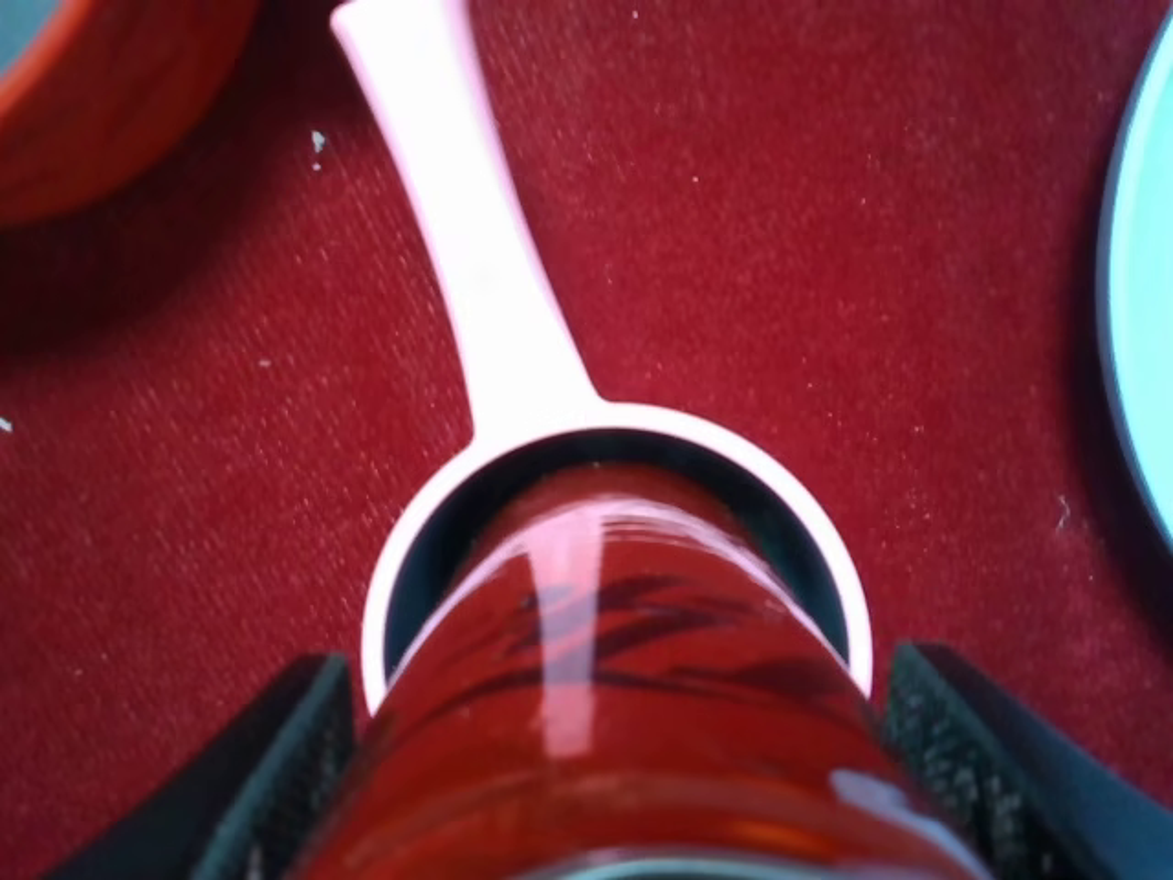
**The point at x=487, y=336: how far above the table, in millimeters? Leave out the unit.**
19

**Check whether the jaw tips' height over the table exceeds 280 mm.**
no

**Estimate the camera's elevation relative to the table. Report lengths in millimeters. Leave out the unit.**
237

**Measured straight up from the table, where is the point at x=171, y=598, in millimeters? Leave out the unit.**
0

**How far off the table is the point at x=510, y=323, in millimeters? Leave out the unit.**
20

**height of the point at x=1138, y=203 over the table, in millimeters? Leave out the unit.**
26

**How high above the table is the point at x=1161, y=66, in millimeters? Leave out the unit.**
34

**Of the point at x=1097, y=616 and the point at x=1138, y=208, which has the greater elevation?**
point at x=1138, y=208

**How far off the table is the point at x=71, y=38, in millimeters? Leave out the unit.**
64

